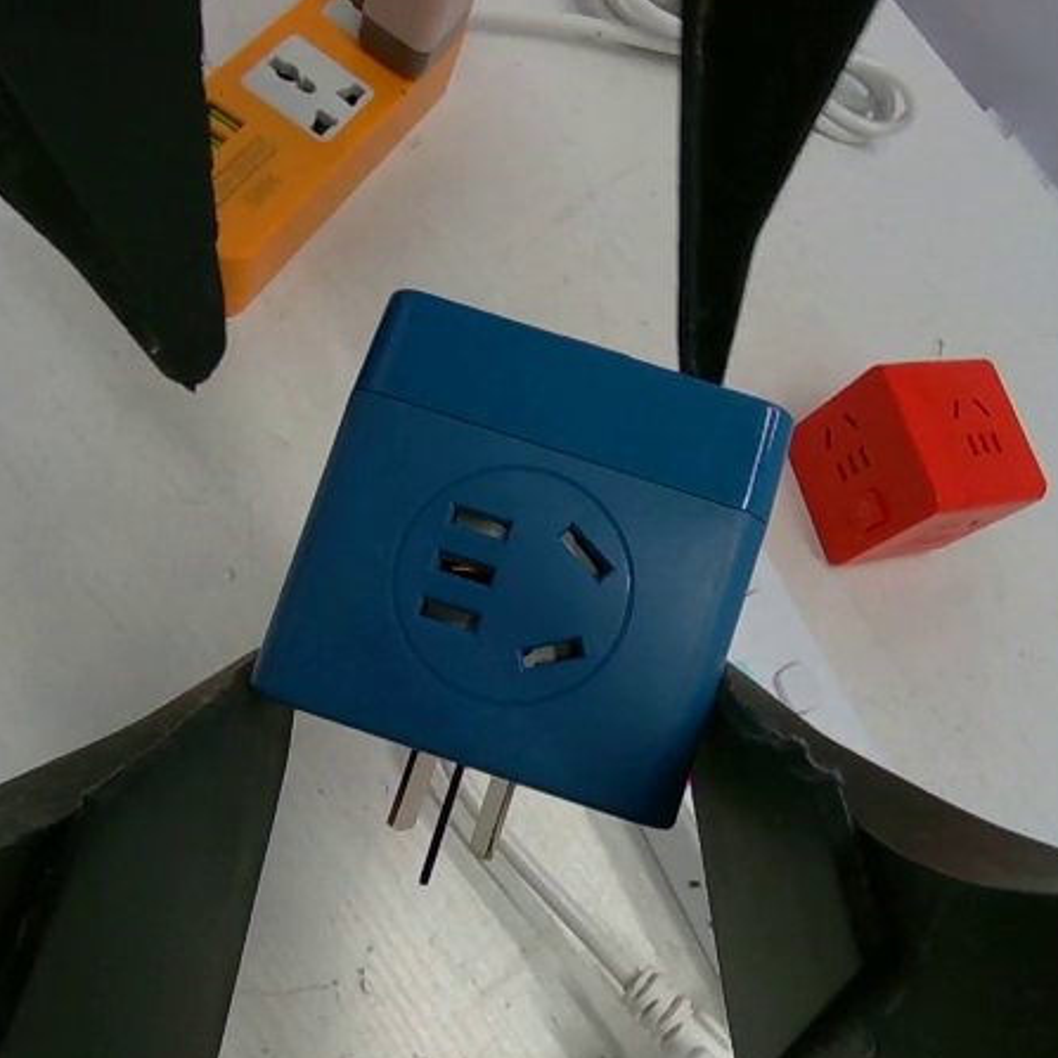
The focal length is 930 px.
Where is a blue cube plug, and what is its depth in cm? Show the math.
Location: (533, 536)
Edge pixels: (458, 764), (592, 347)
Size in pixels = √((592 - 458)² + (764 - 347)²) = 438 px
Actual size ≈ 5.6 cm
Distance = focal length · actual size / size in pixels = 930 · 5.6 / 438 = 11.9 cm
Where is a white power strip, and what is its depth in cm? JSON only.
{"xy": [775, 652], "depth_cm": 30.2}
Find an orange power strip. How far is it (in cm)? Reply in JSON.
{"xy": [306, 114], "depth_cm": 30.6}
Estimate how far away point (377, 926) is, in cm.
25.6
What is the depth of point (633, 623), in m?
0.12
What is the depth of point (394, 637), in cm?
11.8
